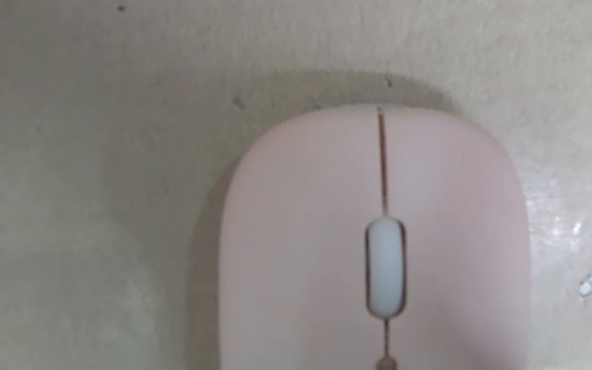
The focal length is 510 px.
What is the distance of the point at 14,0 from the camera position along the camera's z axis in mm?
91

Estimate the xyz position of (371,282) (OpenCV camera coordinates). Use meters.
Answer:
(0.013, 0.015, 0.083)

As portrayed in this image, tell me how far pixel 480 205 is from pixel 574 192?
0.029 m

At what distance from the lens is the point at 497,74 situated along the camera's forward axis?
0.091 m

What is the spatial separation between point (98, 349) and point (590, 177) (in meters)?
0.103

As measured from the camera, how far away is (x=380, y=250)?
0.271 ft

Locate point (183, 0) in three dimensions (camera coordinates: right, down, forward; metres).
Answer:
(-0.017, -0.028, 0.090)

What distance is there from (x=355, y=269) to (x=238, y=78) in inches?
1.45

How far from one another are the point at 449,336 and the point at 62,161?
72mm

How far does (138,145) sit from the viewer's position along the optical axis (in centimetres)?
9.6

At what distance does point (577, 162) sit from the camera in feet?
0.310

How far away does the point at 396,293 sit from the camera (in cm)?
8.3

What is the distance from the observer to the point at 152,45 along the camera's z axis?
92mm

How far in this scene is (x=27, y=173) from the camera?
0.098 meters

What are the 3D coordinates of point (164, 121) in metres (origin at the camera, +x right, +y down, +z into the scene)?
(-0.022, -0.010, 0.095)

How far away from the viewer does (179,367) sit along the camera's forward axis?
108 mm

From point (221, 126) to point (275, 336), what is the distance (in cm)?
3.6
